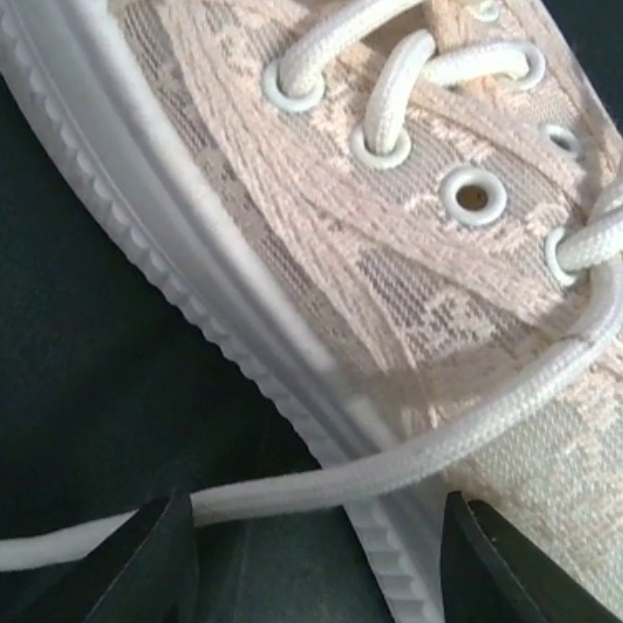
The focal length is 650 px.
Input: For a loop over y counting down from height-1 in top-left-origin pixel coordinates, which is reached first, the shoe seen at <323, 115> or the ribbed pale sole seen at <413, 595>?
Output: The ribbed pale sole
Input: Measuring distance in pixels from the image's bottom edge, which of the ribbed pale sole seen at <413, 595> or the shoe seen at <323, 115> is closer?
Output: The ribbed pale sole
